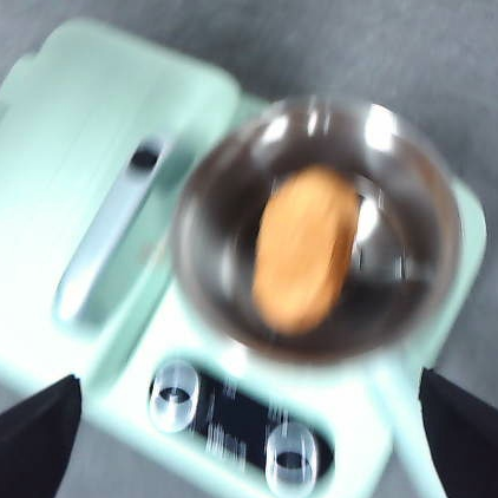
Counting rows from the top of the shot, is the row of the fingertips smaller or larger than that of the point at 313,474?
Smaller

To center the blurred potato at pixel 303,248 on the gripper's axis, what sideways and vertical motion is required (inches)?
Right by 1.1 inches and down by 0.9 inches

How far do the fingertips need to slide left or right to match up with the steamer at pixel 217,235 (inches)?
Left by 0.7 inches

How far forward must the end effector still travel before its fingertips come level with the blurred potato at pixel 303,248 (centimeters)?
16.0 centimeters

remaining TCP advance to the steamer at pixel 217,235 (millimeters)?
173 millimeters

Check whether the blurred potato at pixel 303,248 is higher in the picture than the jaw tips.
Yes

